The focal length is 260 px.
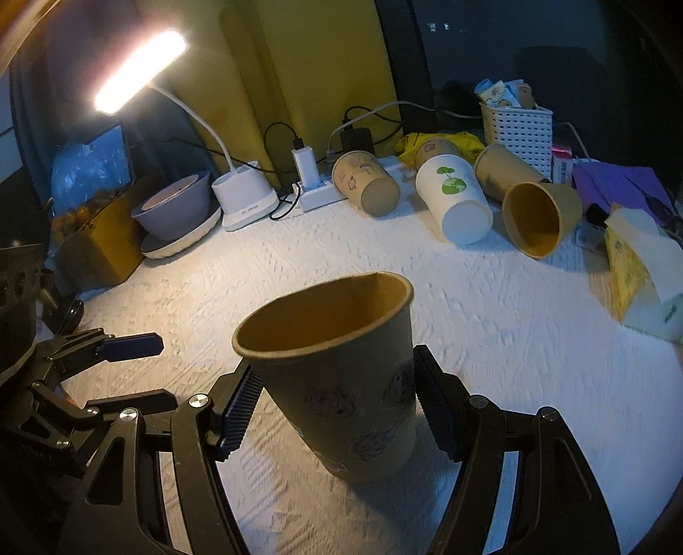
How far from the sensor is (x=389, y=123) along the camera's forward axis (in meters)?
0.370

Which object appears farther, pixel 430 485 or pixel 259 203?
pixel 259 203

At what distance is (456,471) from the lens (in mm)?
100

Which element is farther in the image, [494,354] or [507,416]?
[494,354]

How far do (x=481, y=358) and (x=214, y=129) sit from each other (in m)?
0.464

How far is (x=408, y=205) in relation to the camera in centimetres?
31.7

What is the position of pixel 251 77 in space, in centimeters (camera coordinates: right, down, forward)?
(-13.5, -31.8, 30.3)

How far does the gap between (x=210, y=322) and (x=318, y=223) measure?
0.183 metres

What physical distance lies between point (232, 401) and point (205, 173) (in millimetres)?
447

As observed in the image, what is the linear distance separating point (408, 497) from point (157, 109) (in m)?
0.616

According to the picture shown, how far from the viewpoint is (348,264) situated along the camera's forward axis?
0.841 ft

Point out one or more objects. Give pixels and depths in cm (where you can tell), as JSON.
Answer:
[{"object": "plate", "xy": [182, 244], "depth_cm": 36.1}, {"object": "tissue pack", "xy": [640, 273]}, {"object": "white textured tablecloth", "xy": [491, 325], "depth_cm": 16.2}, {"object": "lit desk lamp", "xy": [141, 68]}, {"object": "white basket", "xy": [517, 128], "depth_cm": 24.7}]

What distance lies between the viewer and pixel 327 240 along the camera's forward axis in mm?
298

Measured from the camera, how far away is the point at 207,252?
13.90 inches

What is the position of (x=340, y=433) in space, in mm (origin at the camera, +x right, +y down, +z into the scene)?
(1, 52, 79)

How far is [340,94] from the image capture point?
329 millimetres

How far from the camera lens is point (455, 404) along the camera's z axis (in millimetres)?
73

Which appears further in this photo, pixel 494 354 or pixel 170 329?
pixel 170 329
